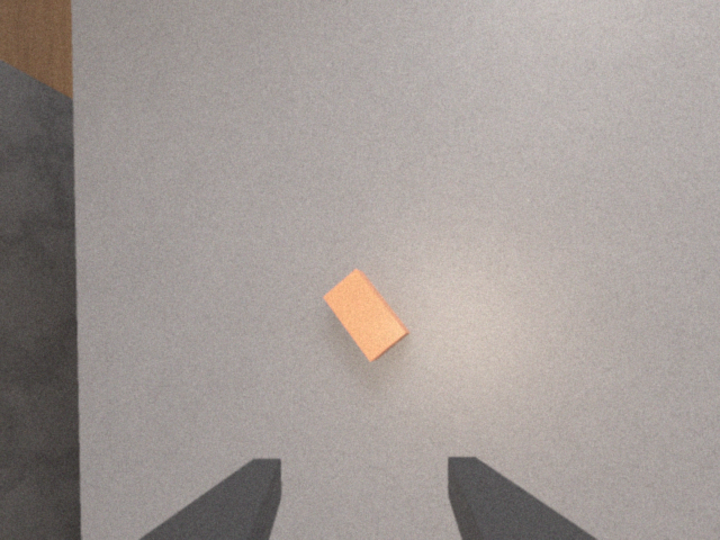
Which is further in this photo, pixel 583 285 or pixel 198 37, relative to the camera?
pixel 198 37

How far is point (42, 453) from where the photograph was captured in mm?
559

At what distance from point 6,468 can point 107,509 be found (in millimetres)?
318

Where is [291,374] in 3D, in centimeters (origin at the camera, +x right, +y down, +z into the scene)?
(-4.5, 6.9, 28.7)

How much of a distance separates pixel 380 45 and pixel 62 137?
609 millimetres

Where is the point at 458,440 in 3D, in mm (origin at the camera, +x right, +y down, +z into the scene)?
(57, 99, 251)

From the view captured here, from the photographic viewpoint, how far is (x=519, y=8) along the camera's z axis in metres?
0.27

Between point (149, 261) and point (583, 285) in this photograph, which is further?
point (149, 261)

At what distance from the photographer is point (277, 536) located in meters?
0.28

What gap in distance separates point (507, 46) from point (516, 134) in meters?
0.06

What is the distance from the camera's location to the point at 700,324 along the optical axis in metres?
0.22

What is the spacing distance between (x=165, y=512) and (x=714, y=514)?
0.33m

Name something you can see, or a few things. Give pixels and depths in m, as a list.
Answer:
- block (366, 315): 0.262 m

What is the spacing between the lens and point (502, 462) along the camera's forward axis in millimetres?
242

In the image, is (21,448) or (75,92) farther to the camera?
(21,448)

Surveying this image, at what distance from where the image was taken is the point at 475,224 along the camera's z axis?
0.26 metres

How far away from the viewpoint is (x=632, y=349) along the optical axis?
230 millimetres

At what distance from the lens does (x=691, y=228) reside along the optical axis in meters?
0.23
